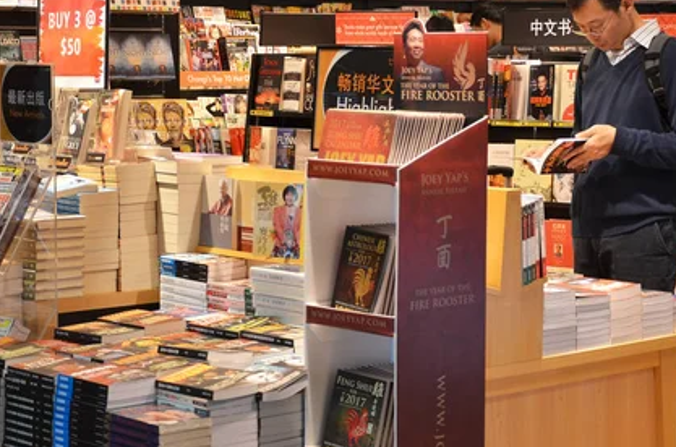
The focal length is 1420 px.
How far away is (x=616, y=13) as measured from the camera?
14.4ft

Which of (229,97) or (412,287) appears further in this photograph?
(229,97)

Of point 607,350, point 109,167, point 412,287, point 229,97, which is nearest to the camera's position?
point 412,287

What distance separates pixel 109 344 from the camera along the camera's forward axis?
396cm

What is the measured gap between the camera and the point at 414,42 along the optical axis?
371 centimetres

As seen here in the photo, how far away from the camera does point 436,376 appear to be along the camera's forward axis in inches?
135

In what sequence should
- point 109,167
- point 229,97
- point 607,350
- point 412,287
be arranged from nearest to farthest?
1. point 412,287
2. point 607,350
3. point 109,167
4. point 229,97

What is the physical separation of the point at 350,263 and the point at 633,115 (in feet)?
4.45

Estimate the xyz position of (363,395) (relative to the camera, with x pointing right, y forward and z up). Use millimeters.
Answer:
(63, 3455, -420)

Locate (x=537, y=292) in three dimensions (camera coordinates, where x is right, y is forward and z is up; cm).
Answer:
(53, 377, -18)

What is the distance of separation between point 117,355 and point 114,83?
17.1 ft

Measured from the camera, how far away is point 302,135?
5559 mm

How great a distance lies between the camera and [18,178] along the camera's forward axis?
172 inches

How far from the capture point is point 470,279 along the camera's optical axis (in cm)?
351

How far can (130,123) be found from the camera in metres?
5.25

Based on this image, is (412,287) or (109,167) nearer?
(412,287)

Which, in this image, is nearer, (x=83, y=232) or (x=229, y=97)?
(x=83, y=232)

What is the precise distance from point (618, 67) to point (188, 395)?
74.0 inches

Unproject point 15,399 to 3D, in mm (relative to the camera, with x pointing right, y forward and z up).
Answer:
(-829, 3645, -452)

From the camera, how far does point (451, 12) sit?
11.3 m

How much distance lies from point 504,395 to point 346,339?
51cm

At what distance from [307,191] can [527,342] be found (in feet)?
2.48

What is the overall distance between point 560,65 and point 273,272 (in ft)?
9.01
